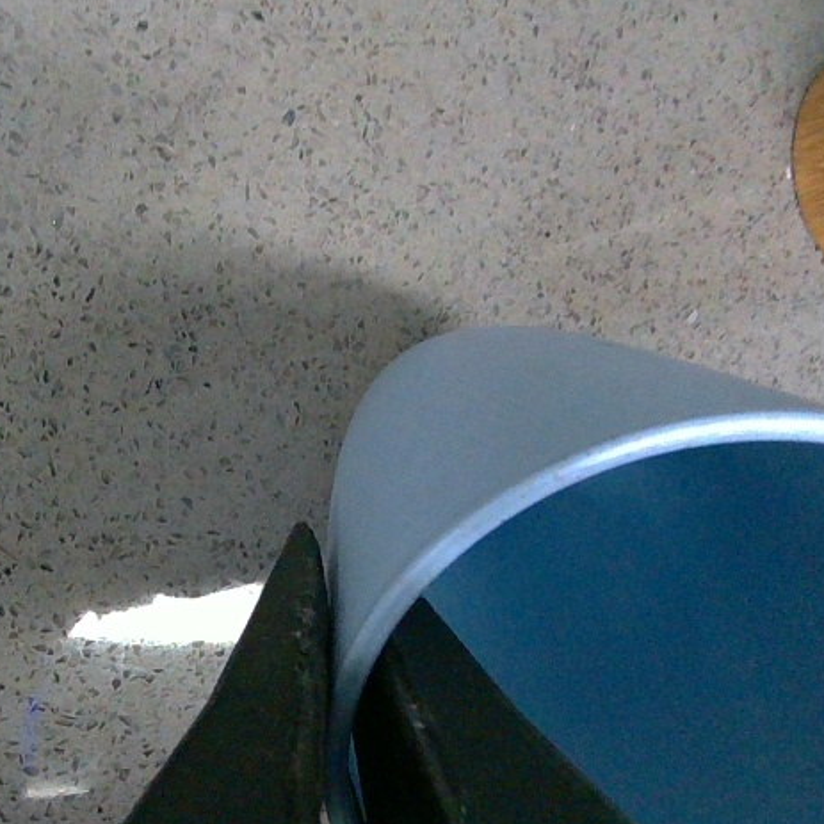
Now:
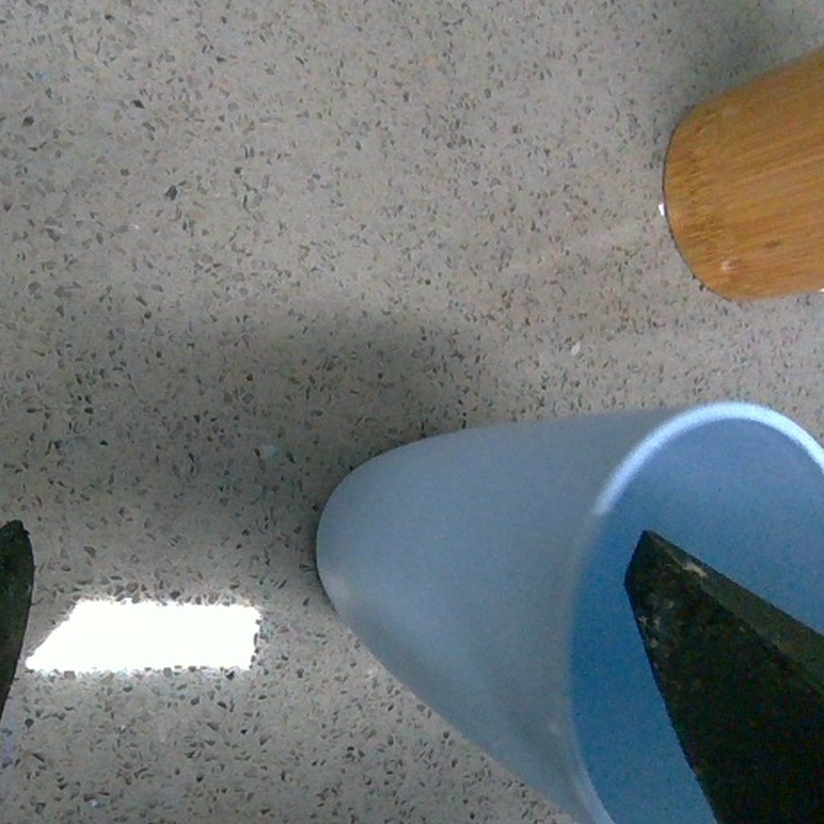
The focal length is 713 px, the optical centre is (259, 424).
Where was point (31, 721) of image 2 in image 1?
[118, 682]
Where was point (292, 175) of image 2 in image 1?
[415, 107]
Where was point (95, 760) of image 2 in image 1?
[181, 725]
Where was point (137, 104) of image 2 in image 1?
[258, 16]
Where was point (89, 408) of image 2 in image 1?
[194, 346]
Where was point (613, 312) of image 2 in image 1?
[732, 280]
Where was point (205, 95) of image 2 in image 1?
[329, 12]
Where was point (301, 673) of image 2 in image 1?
hidden
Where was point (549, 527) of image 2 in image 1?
moved
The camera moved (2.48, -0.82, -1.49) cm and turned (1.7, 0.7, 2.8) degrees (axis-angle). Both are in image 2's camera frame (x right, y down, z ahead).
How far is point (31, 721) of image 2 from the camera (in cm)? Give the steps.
In image 1: (118, 682)
Lens distortion: small
With the camera's turn undone = (118, 682) rotated by (-1.7, -0.7, -2.8) degrees = (121, 714)
Shift in x = 121 - 31 = 90 px
Pixels from centre = 121 - 259 = -138 px
Depth = (focal length * move right - pixels from centre * move ahead) / shift = (713 * 2.48 - (-138) * (-1.49)) / 90 = (1768.24 - 205.62) / 90 = 1562.62 / 90 = 17.4 cm
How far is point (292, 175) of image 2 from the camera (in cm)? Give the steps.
In image 1: (415, 107)
Lens distortion: small
With the camera's turn undone = (415, 107) rotated by (-1.7, -0.7, -2.8) degrees = (389, 126)
Shift in x = 389 - 292 = 97 px
Pixels from centre = 389 - 259 = 130 px
Depth = (focal length * move right - pixels from centre * move ahead) / shift = (713 * 2.48 - 130 * (-1.49)) / 97 = (1768.24 - (-193.7)) / 97 = 1961.94 / 97 = 20.2 cm
